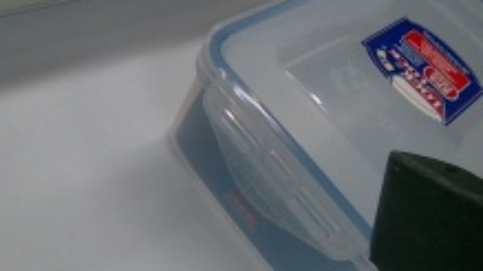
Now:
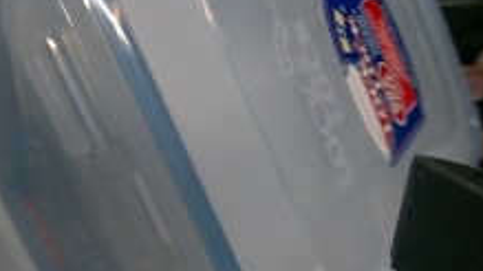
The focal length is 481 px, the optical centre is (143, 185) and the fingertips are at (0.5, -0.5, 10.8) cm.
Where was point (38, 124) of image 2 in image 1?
[229, 148]
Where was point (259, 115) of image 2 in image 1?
[331, 116]
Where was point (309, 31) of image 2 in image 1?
[358, 67]
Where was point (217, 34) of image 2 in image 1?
[299, 86]
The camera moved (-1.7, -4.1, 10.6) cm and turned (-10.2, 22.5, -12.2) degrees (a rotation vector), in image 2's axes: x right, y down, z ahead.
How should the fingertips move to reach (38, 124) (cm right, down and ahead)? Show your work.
Match in image 1: (229, 148)
Lens distortion: small
With the camera's turn undone = (229, 148) rotated by (10.2, -22.5, 12.2) degrees = (54, 58)
Shift in y = 58 - 124 = -66 px
Pixels from centre = 58 - 185 = -127 px
Depth = (focal length × move down - pixels from centre × move ahead) / shift = (481 × (-4.1) - (-127) × 10.6) / (-66) = (-1972.1 - (-1346.2)) / (-66) = -625.9 / (-66) = 9.5 cm
Right of the camera = (x - centre x) × depth / focal length = (38 - 143) × 9.5 / 481 = -2.1 cm
Down from the camera = (y - centre y) × depth / focal length = (124 - 185) × 9.5 / 481 = -1.2 cm
From the fingertips = (right, down, depth) - fingertips = (-2.1, -1.2, 9.5) - (0.5, -0.5, 10.8) = (-2.6, -0.7, -1.3) cm
Would closing now pinch that exact spot? maybe
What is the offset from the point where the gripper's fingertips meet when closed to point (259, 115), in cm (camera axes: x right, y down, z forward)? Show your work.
Match in image 1: (331, 116)
Lens distortion: small
With the camera's turn undone = (331, 116) rotated by (10.2, -22.5, 12.2) degrees = (156, 54)
Shift in x = 156 - 259 = -103 px
Pixels from centre = 156 - 143 = 13 px
Depth = (focal length × move right - pixels from centre × move ahead) / shift = (481 × (-1.7) - 13 × 10.6) / (-103) = (-817.7 - 137.8) / (-103) = -955.5 / (-103) = 9.3 cm
Right of the camera = (x - centre x) × depth / focal length = (259 - 143) × 9.3 / 481 = 2.2 cm
Down from the camera = (y - centre y) × depth / focal length = (115 - 185) × 9.3 / 481 = -1.4 cm
From the fingertips = (right, down, depth) - fingertips = (2.2, -1.4, 9.3) - (0.5, -0.5, 10.8) = (1.7, -0.9, -1.5) cm
Would closing now pinch that exact spot? maybe
